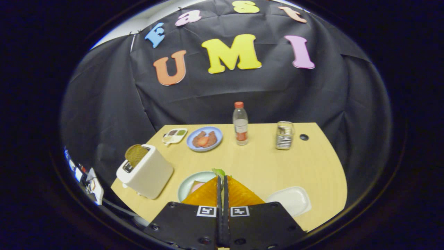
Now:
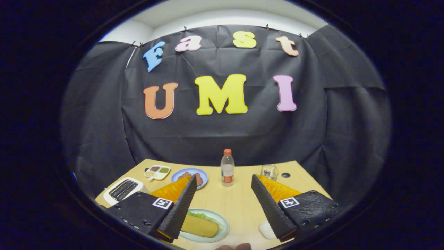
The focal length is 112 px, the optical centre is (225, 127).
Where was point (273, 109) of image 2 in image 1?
[289, 65]
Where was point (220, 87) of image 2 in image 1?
[229, 46]
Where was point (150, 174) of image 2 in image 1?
[167, 139]
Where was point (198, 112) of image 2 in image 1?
[210, 71]
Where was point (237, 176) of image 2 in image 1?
[252, 134]
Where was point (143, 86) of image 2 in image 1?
[152, 61]
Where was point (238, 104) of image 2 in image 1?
[250, 60]
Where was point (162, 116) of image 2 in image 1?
[175, 81]
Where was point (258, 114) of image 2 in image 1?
[273, 69]
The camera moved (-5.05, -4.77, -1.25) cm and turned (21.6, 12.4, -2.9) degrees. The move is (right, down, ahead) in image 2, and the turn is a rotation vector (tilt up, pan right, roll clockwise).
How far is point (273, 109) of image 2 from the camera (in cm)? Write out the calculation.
Same point in image 1: (289, 65)
Lens distortion: too large to triangulate
Depth ≈ 71.2 cm
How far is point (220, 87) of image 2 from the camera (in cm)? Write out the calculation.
Same point in image 1: (229, 46)
Lens distortion: too large to triangulate
Depth ≈ 71.0 cm
